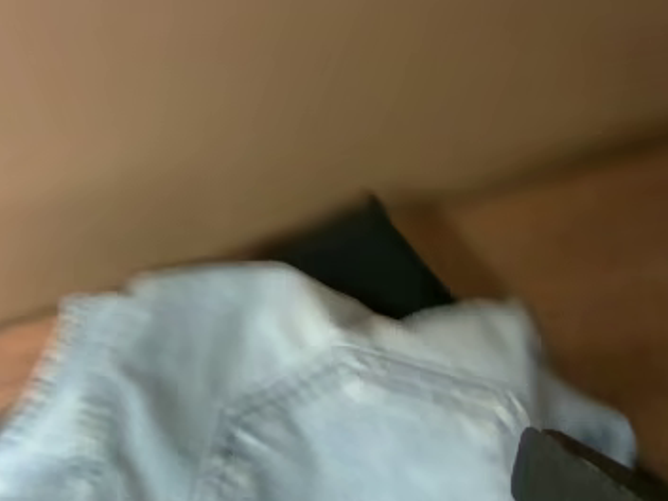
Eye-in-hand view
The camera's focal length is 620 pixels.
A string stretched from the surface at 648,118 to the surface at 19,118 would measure 13.4 in.
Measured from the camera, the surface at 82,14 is 8.6 in away.
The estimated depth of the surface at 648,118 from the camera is 15.0 in.
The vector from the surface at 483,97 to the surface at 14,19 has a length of 8.8 in.
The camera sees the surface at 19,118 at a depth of 9.8 in.
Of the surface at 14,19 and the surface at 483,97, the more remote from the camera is the surface at 483,97.
